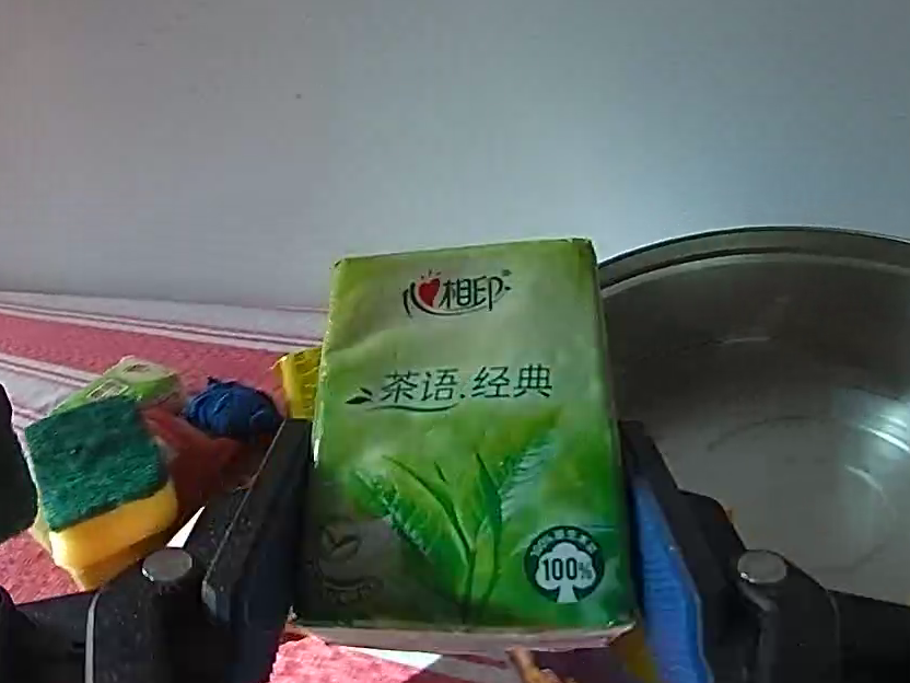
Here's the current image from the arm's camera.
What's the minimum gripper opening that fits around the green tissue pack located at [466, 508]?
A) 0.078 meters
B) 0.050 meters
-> B) 0.050 meters
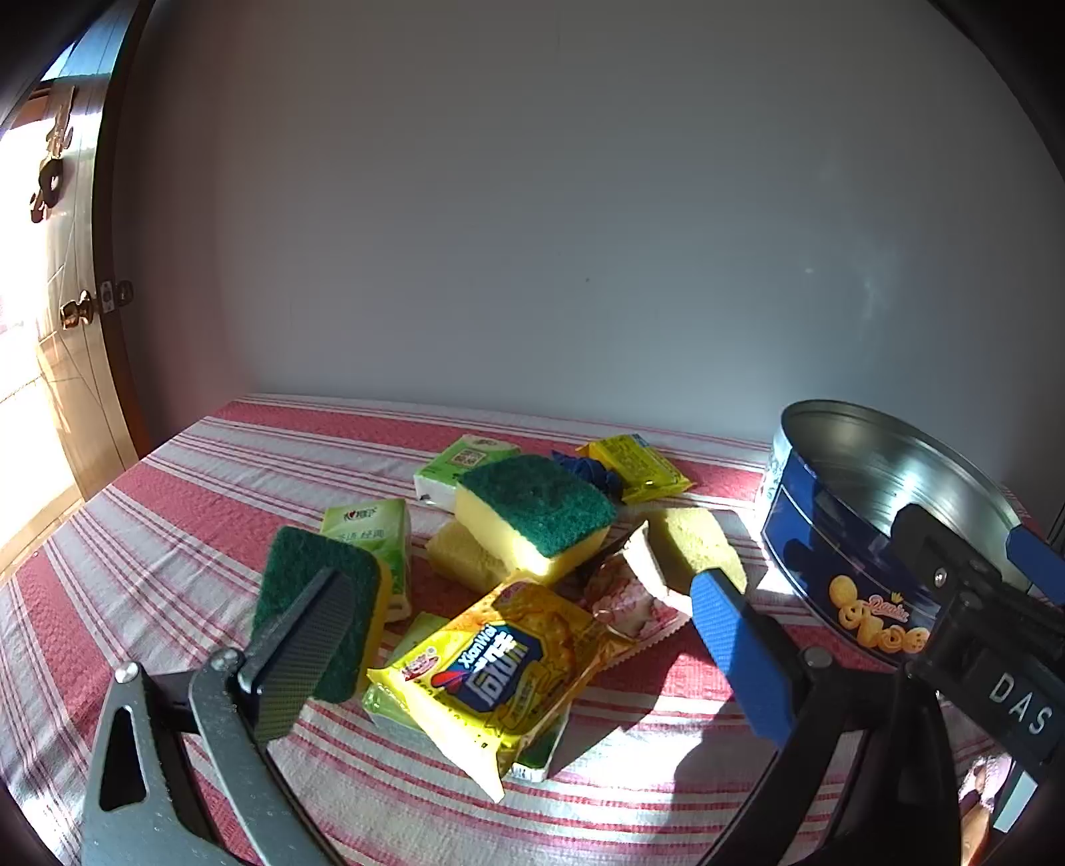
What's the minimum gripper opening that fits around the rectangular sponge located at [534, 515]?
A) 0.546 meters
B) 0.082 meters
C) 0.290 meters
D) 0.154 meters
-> B) 0.082 meters
